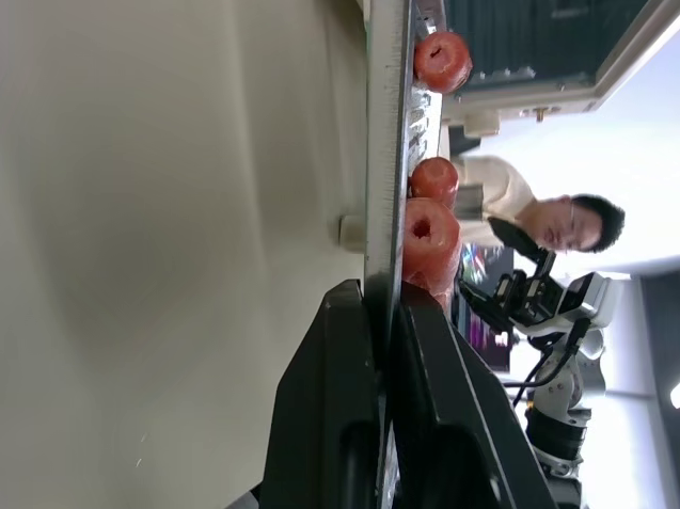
Input: Depth order question: does the point at <52, 292> come after the point at <228, 234> going away from the camera? Answer yes or no.
Output: No.
Input: What's the camera depth reading for the point at <32, 258>?
Output: 8.9 cm.
Input: How far is the point at <375, 267> from me, looking through this camera?
Output: 7.5 cm.
Input: Which is nearest the camera out of the point at <255, 206> and the point at <15, 286>?
Output: The point at <15, 286>.
Input: Give the depth of the point at <369, 233> relative to the camera.
Output: 7.3 cm.
